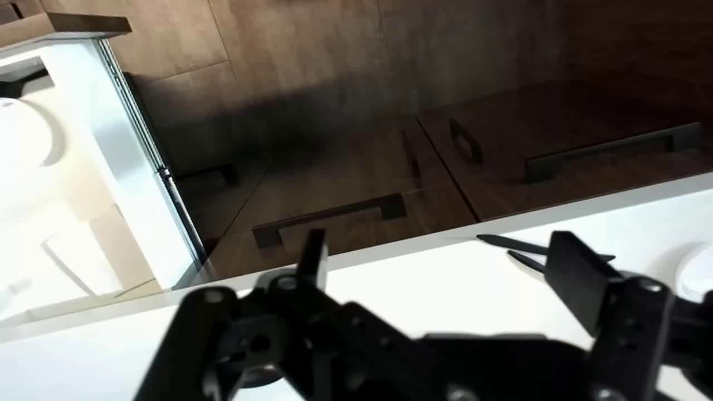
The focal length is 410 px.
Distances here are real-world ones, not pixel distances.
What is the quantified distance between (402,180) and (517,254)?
0.903 feet

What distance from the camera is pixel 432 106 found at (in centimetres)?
124.7

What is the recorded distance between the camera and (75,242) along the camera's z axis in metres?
0.608

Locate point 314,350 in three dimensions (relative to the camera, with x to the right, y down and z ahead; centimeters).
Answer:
(-1.0, 3.5, 9.5)

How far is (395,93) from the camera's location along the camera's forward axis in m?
1.238

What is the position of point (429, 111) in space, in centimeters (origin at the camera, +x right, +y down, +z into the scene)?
(21.0, -27.3, 122.2)

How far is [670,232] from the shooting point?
45.0 centimetres

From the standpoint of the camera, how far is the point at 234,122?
1.273 meters

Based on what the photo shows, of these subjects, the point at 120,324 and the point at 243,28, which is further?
the point at 243,28

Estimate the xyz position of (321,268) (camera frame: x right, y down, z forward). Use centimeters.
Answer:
(-1.2, 2.1, 13.3)

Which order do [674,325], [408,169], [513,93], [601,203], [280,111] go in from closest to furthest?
1. [674,325]
2. [601,203]
3. [408,169]
4. [513,93]
5. [280,111]

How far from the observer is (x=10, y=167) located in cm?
57.7

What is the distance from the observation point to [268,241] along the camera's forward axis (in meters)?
0.589

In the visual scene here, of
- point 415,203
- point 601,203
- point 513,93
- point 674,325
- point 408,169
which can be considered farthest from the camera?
point 513,93

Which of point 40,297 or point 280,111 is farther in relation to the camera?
point 280,111

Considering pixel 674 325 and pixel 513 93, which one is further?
pixel 513 93

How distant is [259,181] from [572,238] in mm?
846

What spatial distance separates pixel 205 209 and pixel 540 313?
25.55 inches

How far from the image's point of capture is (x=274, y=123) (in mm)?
1274

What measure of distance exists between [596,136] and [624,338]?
0.672 meters

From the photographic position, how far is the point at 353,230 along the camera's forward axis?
56.6cm

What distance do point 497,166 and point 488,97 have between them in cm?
59.0

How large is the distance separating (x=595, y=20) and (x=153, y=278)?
1.089 metres
